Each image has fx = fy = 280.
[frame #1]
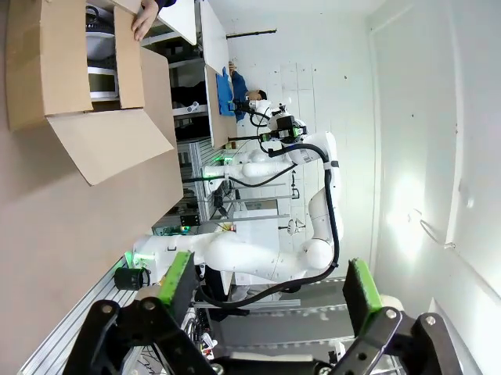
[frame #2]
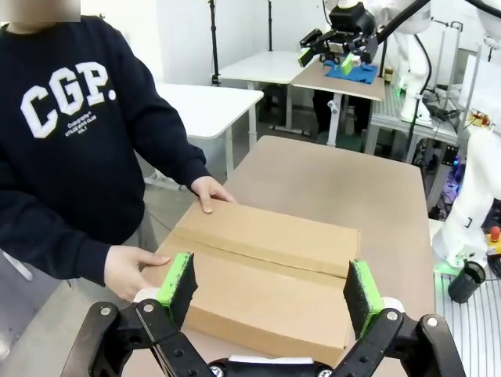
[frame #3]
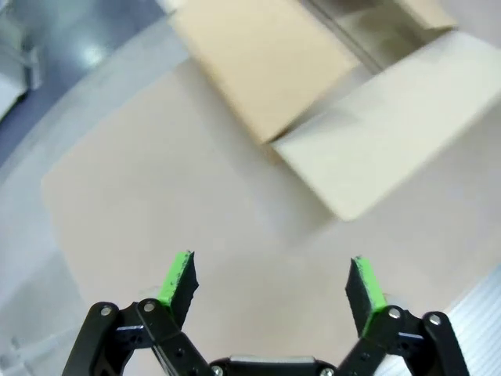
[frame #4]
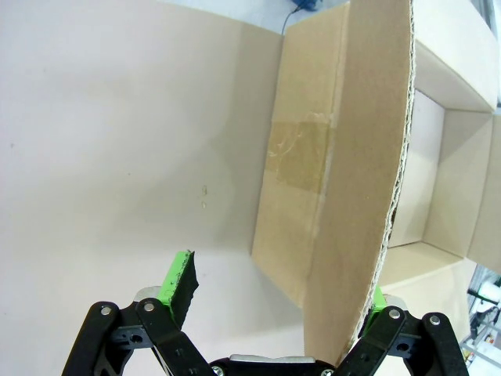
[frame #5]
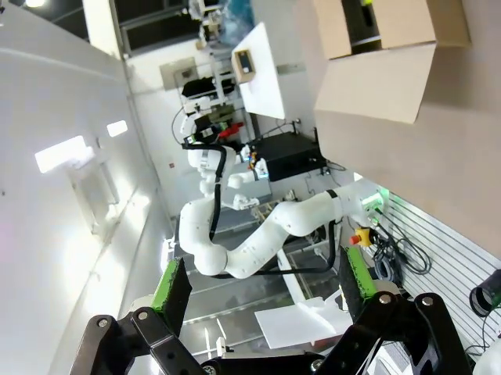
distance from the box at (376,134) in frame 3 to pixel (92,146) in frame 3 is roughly 0.45 metres
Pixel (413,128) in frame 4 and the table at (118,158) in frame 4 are 0.39 metres apart.
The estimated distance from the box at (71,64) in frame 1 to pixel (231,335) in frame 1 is 3.50 metres.
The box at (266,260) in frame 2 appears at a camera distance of 0.48 metres.
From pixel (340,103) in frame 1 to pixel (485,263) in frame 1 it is 2.46 metres.
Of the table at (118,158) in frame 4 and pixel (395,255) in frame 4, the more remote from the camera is pixel (395,255) in frame 4.
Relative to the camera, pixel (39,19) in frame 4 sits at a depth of 0.17 metres.
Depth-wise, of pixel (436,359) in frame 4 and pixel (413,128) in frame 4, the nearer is pixel (436,359) in frame 4.
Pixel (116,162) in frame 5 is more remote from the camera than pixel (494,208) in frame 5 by 3.64 metres.
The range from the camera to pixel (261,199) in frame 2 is 0.77 metres.
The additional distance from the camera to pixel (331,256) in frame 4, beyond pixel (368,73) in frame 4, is 0.03 metres.
